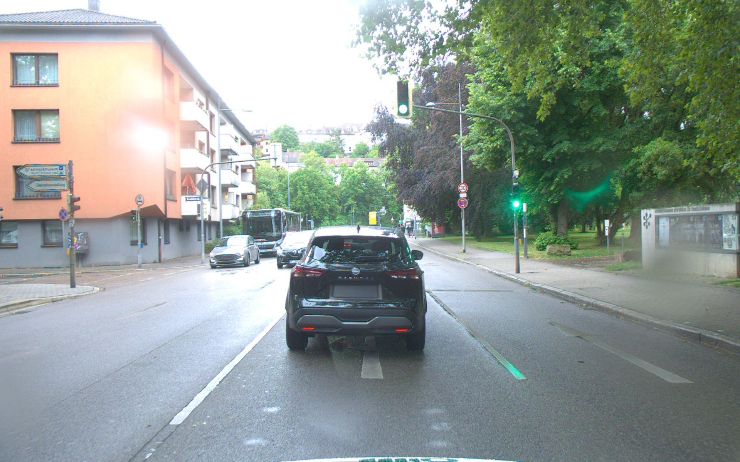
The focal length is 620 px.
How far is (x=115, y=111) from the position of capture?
32.4 metres

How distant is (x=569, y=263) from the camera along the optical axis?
25.2 m

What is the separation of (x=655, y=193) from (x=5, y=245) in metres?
35.3

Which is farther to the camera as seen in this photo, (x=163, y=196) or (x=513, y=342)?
(x=163, y=196)

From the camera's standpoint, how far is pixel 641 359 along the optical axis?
7697 millimetres

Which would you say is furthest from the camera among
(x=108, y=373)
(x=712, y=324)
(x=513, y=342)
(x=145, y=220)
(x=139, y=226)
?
(x=145, y=220)

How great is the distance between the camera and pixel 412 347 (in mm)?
7457

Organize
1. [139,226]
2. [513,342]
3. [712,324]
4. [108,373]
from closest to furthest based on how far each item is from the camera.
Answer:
[108,373] < [513,342] < [712,324] < [139,226]

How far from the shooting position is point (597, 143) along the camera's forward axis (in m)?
30.7

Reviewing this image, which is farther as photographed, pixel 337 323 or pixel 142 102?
pixel 142 102

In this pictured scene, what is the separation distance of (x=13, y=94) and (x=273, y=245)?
16.2m

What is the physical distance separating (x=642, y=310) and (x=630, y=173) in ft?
70.2

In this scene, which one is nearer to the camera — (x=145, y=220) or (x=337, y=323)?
(x=337, y=323)

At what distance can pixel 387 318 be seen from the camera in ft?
24.3

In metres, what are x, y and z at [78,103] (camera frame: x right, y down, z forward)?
(-15.42, -6.13, 32.23)

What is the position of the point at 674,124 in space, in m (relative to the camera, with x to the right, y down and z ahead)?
(13.86, -4.52, 28.88)

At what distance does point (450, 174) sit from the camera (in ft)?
145

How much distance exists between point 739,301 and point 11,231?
3333 cm

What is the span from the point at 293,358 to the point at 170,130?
3239 cm

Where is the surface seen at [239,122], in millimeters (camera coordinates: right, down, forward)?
(-13174, -9664, 60077)

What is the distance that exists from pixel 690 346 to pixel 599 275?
10461 mm

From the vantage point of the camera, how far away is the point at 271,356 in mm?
7715

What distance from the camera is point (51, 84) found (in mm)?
32633
